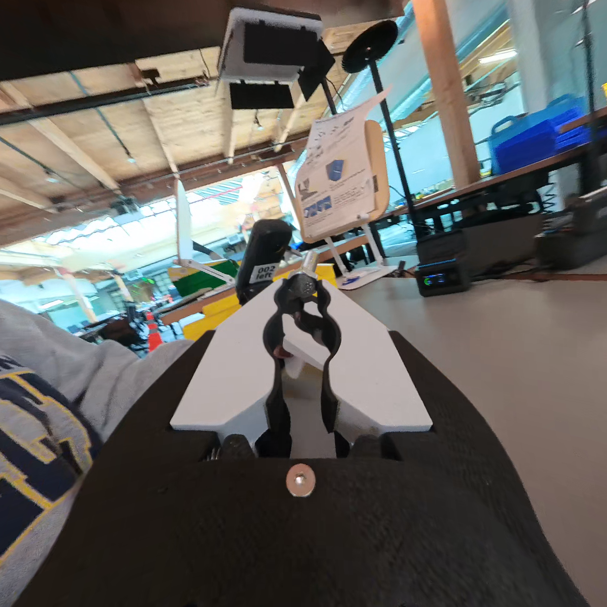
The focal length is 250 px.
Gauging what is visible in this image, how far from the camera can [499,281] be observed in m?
0.386

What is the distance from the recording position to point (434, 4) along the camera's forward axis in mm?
2158

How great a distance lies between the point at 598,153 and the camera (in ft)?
3.444

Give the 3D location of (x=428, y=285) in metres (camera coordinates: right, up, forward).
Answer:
(0.207, 0.030, 0.421)

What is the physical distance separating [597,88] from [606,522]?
13.375ft

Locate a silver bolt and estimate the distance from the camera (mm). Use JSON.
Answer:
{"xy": [310, 263], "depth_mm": 162}

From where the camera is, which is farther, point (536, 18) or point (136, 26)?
point (536, 18)

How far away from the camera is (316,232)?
776 millimetres

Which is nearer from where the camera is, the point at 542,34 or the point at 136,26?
the point at 136,26

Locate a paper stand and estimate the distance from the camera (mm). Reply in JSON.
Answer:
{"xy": [341, 184], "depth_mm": 693}

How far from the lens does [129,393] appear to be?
13.29 inches

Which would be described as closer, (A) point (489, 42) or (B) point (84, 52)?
(B) point (84, 52)

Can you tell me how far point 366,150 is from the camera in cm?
61.8

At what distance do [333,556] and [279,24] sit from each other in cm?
97.3

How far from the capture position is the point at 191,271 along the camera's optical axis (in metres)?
1.152

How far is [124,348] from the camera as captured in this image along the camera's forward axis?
393mm

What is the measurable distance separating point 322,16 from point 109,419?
3.044 metres

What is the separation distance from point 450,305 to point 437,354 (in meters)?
0.128

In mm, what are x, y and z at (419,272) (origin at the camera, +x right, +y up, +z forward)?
(192, 51, 423)
